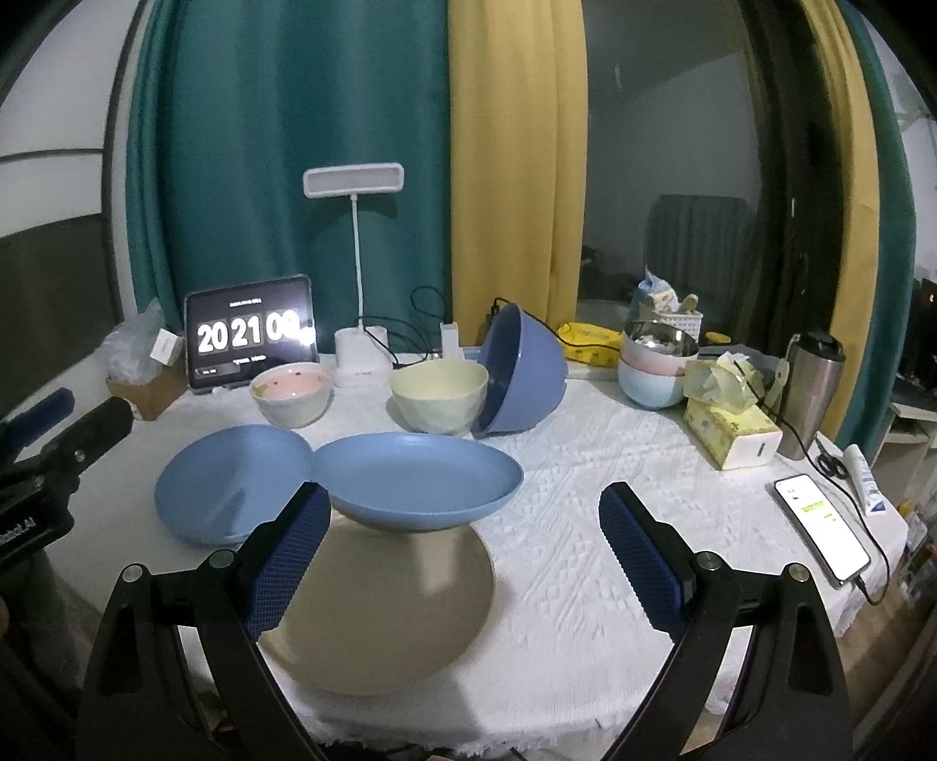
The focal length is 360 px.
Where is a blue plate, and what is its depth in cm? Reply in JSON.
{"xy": [229, 482], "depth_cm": 33.0}
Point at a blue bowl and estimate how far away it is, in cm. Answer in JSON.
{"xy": [522, 355], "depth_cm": 36.1}
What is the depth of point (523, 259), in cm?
57.7
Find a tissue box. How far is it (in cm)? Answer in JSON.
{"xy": [746, 439], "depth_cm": 31.4}
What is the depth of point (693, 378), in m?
0.396
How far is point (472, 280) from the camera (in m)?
0.598
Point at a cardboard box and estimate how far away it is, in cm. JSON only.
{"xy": [161, 384], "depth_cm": 44.1}
